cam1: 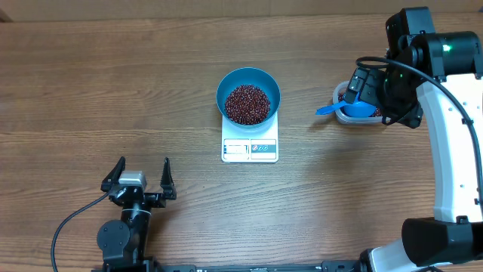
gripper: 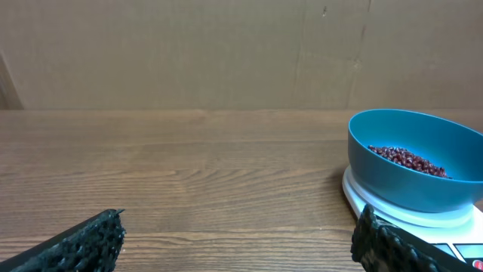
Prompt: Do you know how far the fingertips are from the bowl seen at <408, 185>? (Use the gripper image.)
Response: The straight-line distance between the gripper tips and the bowl seen at <408, 185> is 23.5 cm.

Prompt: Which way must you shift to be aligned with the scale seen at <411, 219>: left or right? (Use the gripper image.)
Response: To line up with the scale seen at <411, 219>, the gripper must shift right.

